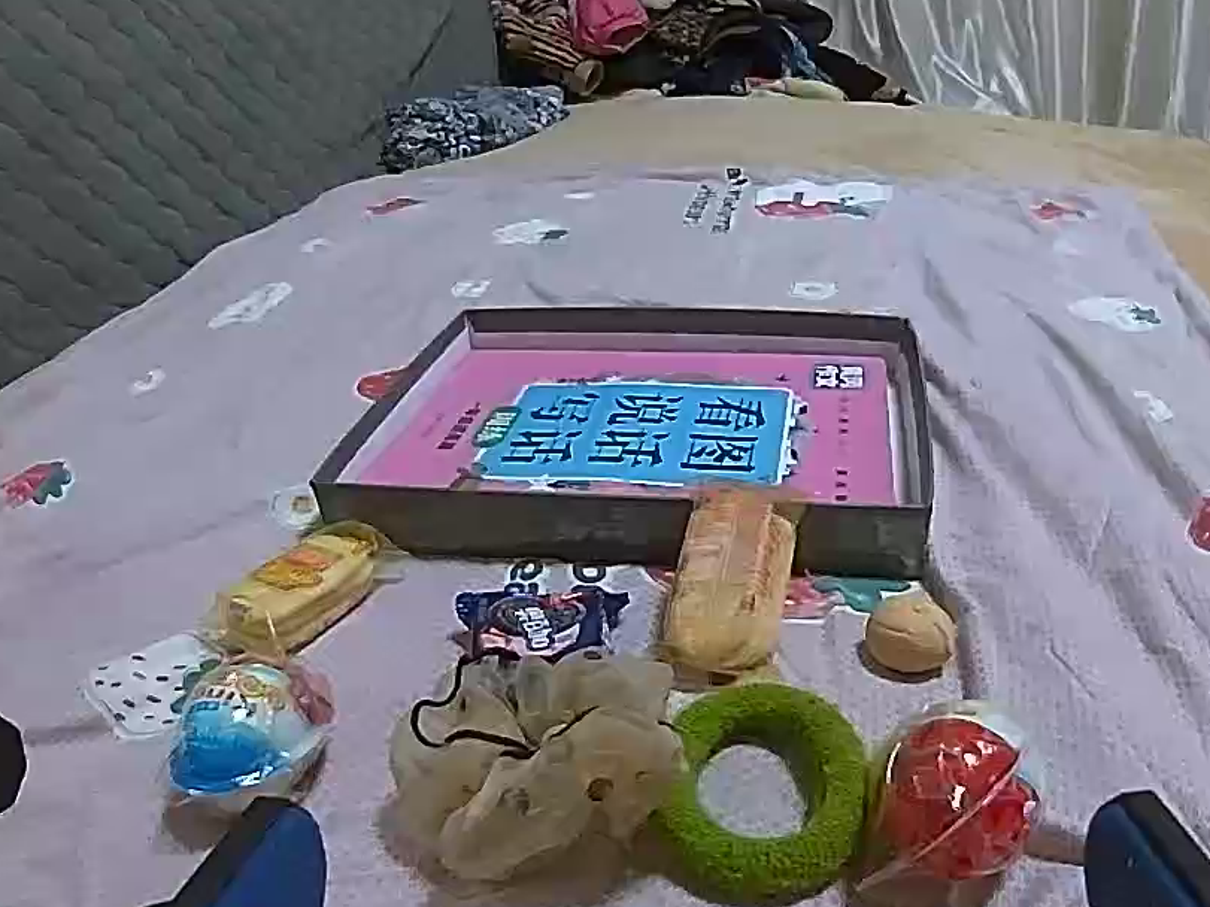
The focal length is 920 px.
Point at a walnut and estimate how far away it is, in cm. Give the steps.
Location: (910, 637)
Edges: (876, 607), (942, 674)
Size in the image = sqrt((942 - 876)**2 + (674 - 607)**2) = 94 px
True size ~ 3.7 cm
Depth = focal length * true size / size in the image = 920 * 3.7 / 94 = 36.2 cm
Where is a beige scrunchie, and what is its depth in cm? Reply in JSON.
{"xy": [537, 764], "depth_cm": 22.2}
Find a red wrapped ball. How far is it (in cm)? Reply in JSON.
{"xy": [960, 794], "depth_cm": 23.4}
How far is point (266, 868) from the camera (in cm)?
9.2
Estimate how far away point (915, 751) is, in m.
0.249
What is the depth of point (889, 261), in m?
0.716
